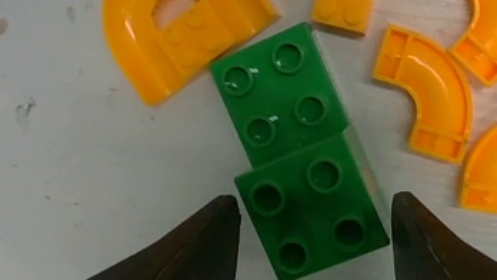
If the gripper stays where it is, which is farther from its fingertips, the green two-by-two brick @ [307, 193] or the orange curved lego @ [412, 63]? the orange curved lego
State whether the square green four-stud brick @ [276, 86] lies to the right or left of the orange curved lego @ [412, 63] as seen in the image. left
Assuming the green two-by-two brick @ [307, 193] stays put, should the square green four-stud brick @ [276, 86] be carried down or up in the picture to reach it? down
